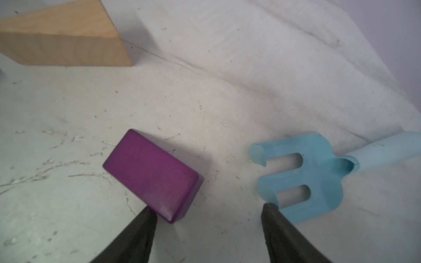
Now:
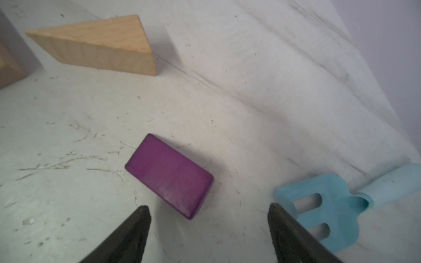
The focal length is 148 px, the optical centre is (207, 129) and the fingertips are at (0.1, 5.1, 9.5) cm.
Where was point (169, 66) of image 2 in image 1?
[146, 54]
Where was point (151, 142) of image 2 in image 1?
[132, 139]
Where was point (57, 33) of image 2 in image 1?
[4, 26]
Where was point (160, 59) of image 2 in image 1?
[135, 47]
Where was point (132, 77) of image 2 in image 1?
[106, 70]
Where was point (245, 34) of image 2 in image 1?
[224, 10]
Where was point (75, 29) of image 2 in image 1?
[25, 19]
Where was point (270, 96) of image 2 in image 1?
[260, 72]
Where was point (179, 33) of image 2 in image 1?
[152, 17]
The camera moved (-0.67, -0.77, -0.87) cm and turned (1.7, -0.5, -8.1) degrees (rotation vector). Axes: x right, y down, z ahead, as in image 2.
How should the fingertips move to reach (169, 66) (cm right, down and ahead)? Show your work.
Match in image 1: (146, 54)
Lens distortion: small
Corrected for the turn = (146, 54) rotated by (-1.7, 0.5, 8.1) degrees = (159, 52)
Shift in y = 52 - 66 = -14 px
Pixels from centre = 52 - 129 = -77 px
Depth = (focal length × move down - pixels from centre × move ahead) / shift = (148 × (-0.77) - (-77) × (-0.87)) / (-14) = (-113.96 - 66.99) / (-14) = -180.95 / (-14) = 12.9 cm
Right of the camera ≈ -3.4 cm
Down from the camera ≈ -5.1 cm
From the fingertips = (right, down, depth) - fingertips = (-3.4, -5.1, 12.9) - (0.1, 5.1, 9.5) = (-3.5, -10.2, 3.4) cm
Between the fingers? no
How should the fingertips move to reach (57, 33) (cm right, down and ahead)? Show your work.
Match in image 1: (4, 26)
Lens distortion: small
Corrected for the turn = (4, 26) rotated by (-1.7, 0.5, 8.1) degrees = (28, 7)
Shift in x = 28 - 57 = -29 px
Pixels from centre = 28 - 207 = -179 px
Depth = (focal length × move right - pixels from centre × move ahead) / shift = (148 × (-0.67) - (-179) × (-0.87)) / (-29) = (-99.16 - 155.73) / (-29) = -254.89 / (-29) = 8.8 cm
Right of the camera ≈ -9.0 cm
Down from the camera ≈ -5.3 cm
From the fingertips = (right, down, depth) - fingertips = (-9.0, -5.3, 8.8) - (0.1, 5.1, 9.5) = (-9.1, -10.4, -0.7) cm
Between the fingers? no
